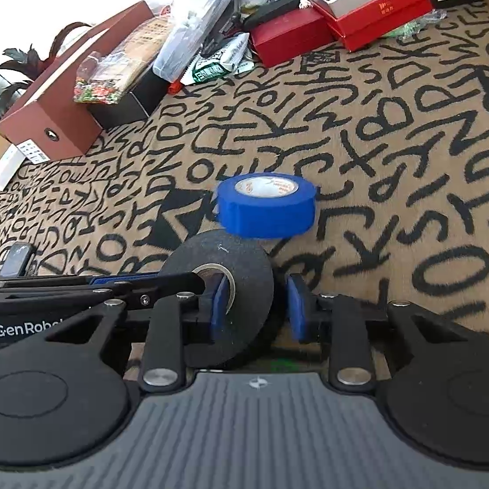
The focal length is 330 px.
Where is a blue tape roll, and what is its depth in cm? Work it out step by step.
Location: (258, 205)
Opposite edges: (218, 205), (314, 205)
Span in pixels = 314 - 218 = 96 px
Physical span ~ 5.1 cm
Depth = focal length * physical span / span in pixels = 330 * 5.1 / 96 = 17.5 cm
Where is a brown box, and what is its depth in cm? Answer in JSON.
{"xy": [52, 127], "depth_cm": 37.2}
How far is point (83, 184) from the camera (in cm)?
35.5
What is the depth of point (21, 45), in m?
0.625
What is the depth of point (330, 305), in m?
0.092
